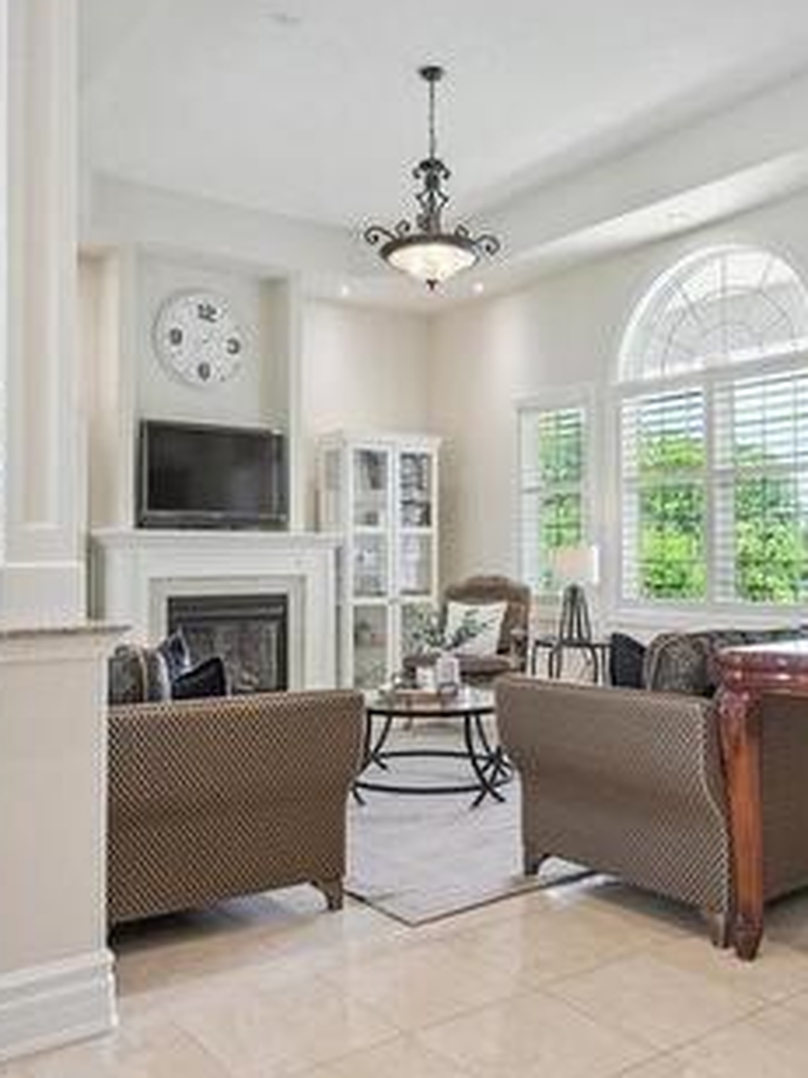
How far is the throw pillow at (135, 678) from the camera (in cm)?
308.2
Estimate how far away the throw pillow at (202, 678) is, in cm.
330.1
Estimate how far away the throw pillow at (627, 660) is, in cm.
335.2
